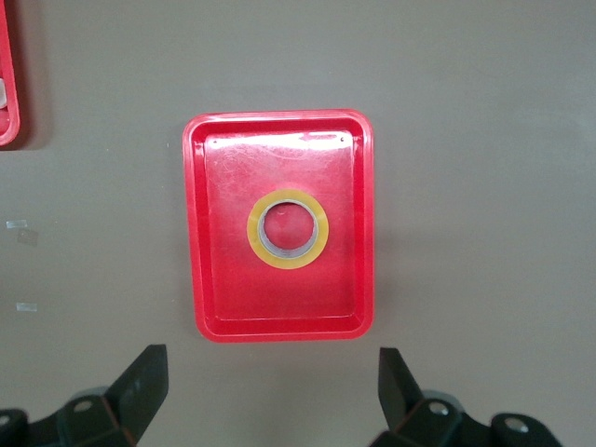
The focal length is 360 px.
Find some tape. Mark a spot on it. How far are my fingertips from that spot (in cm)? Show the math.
Where the fingertips would meet: pixel (276, 356), depth ≈ 16.4 cm
Tape: pixel (321, 230), depth ≈ 49.7 cm
Ahead = object depth − fingertip depth = 49.7 − 16.4 = 33.3 cm
Right of the fingertips ≈ 4.0 cm
Down from the fingertips ≈ -5.2 cm
Total distance = √(ahead² + right² + down²) = √(33.3² + 4.0² + (-5.2)²) = 33.9 cm
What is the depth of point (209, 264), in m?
0.546
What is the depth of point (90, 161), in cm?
53.1
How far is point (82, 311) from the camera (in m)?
0.561
